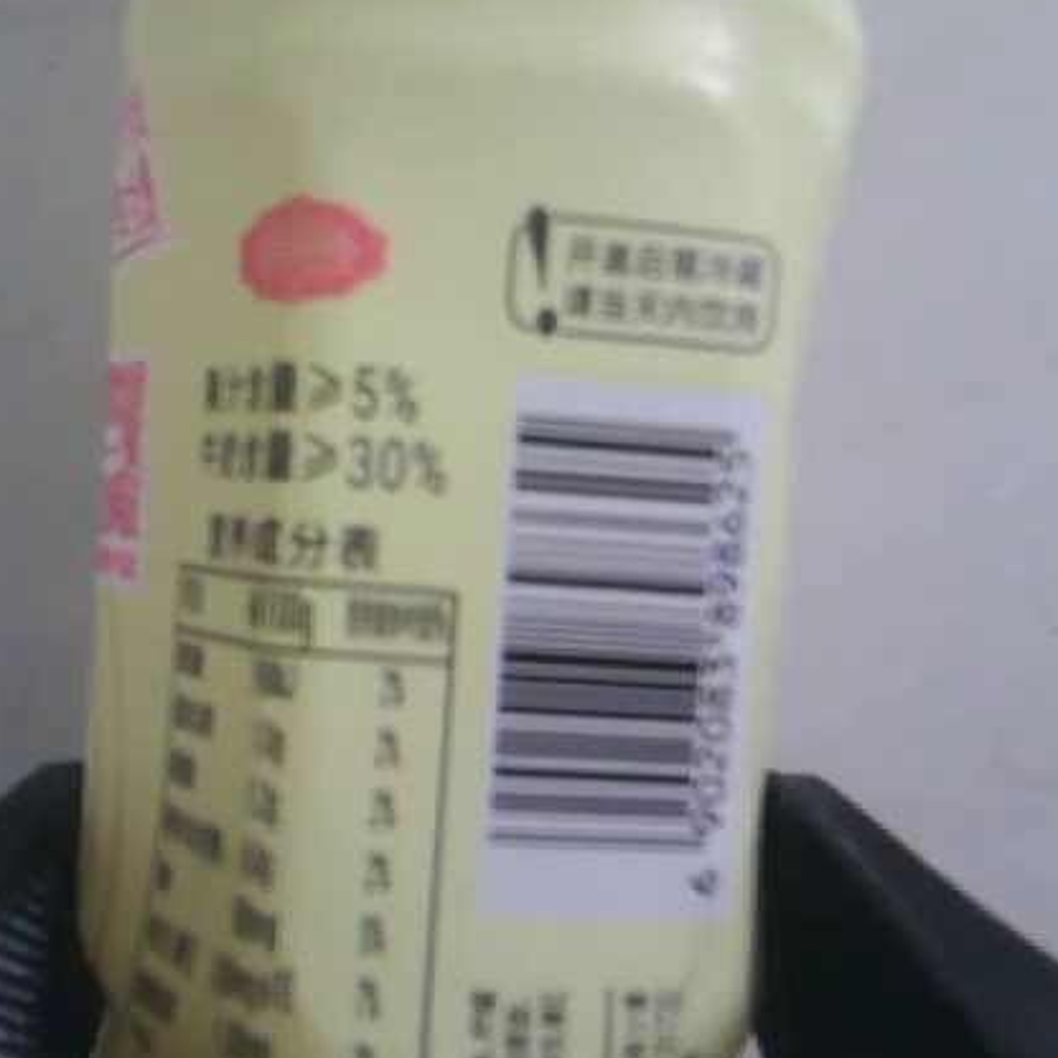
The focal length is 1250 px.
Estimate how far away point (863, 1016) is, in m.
0.08
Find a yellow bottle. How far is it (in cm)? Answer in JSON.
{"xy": [466, 253], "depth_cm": 8.1}
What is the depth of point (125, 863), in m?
0.09
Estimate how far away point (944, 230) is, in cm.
14.2
